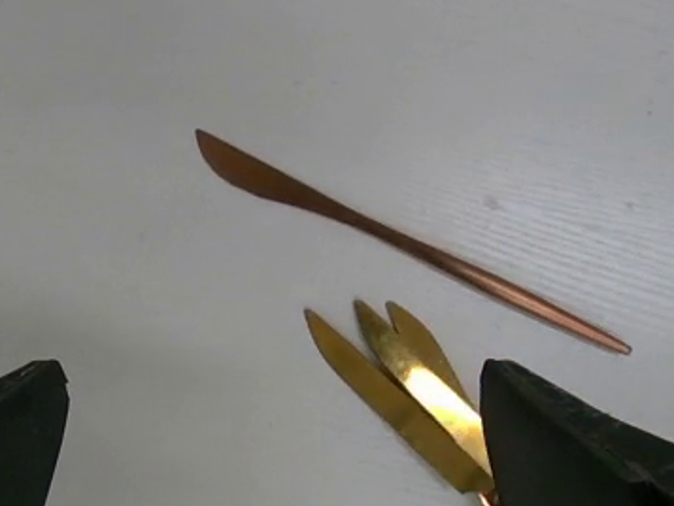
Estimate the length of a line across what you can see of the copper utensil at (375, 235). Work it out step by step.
Physical size: about 19.9 cm
Edge pixels: (201, 149), (605, 348)
Apparent size = sqrt((605 - 201)^2 + (348 - 149)^2) = 450 px
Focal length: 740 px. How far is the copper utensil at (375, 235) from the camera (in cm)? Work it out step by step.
Depth = focal length * physical size / apparent size = 740 * 19.9 / 450 = 32.7 cm
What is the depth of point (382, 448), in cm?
32.7
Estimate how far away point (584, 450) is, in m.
0.094
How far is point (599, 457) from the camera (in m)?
0.091
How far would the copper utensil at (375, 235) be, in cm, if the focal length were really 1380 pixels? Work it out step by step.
Depth = focal length * physical size / apparent size = 1380 * 19.9 / 450 = 61.0 cm
